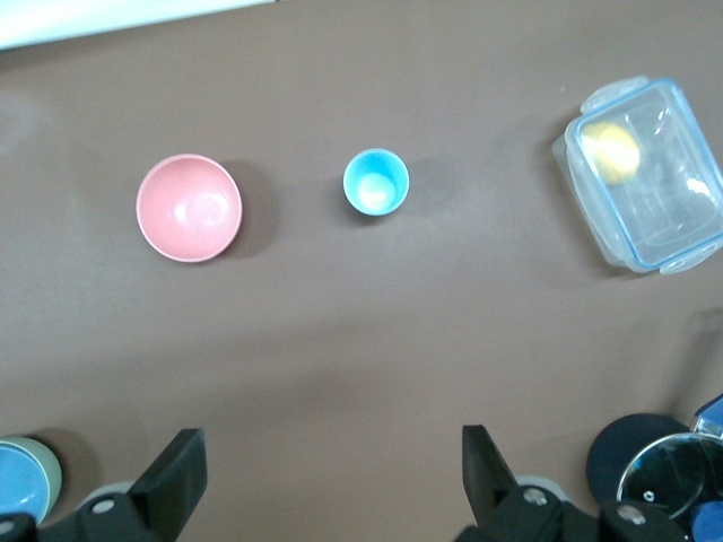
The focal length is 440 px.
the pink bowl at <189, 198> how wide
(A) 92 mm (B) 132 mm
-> (B)
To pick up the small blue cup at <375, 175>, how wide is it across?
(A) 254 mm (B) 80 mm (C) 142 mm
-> (B)
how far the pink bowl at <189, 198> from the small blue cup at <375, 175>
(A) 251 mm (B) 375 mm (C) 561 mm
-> (A)
